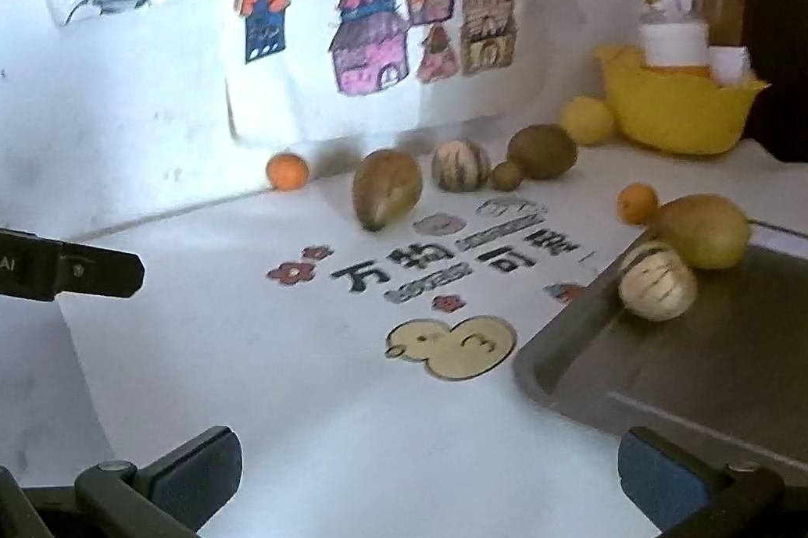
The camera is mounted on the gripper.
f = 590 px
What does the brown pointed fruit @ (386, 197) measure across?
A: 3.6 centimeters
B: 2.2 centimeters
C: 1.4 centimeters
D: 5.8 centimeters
D
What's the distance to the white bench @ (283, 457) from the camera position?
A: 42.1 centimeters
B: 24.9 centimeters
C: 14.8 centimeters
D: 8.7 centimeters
B
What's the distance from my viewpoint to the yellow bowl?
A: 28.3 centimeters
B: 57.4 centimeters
B
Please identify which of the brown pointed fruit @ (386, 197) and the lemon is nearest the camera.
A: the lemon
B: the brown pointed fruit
B
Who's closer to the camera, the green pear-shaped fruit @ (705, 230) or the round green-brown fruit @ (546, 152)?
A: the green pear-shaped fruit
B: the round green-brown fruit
A
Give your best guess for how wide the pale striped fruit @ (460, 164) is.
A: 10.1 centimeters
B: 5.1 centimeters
B
